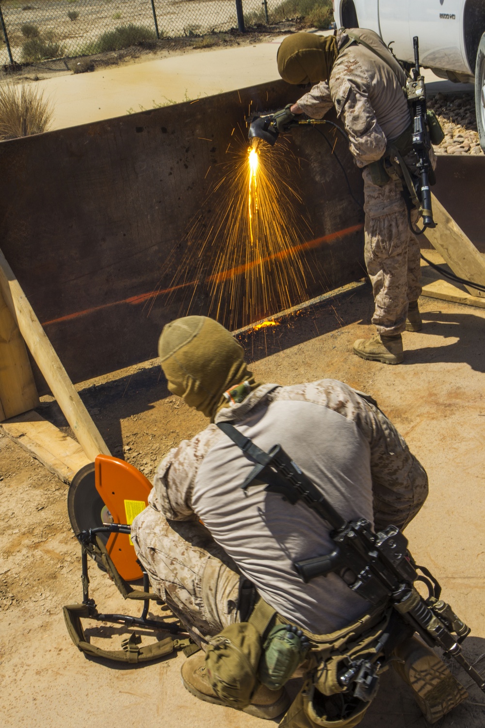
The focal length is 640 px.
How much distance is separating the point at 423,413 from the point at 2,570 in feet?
7.82

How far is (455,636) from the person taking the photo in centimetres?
238

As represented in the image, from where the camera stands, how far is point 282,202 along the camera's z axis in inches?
190

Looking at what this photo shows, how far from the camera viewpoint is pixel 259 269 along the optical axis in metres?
4.89

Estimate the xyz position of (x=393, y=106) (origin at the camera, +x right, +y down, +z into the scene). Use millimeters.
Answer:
(904, -1539, 3857)

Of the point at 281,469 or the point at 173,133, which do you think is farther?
the point at 173,133

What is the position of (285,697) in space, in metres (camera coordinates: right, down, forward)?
(0.15, 1.14, 2.20)

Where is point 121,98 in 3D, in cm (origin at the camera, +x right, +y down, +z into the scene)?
(-223, -487, 1184)

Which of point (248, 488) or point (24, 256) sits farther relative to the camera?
point (24, 256)

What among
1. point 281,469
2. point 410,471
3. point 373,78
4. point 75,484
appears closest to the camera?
point 281,469

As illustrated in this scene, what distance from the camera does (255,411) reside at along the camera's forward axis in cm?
175

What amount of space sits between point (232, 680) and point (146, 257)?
3.21 meters

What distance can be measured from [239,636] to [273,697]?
0.51 metres

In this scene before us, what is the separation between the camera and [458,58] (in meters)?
6.80

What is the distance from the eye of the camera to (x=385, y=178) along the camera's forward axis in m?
3.96

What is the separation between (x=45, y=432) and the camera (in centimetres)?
393

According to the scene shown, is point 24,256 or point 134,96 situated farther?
point 134,96

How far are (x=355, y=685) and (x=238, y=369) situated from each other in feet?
3.05

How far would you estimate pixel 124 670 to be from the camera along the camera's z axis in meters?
2.46

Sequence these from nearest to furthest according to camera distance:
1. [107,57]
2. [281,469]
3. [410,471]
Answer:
[281,469]
[410,471]
[107,57]

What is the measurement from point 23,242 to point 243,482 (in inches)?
113

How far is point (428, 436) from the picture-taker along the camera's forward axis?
3520 mm

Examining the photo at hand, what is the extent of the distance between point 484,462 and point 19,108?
4.53 metres
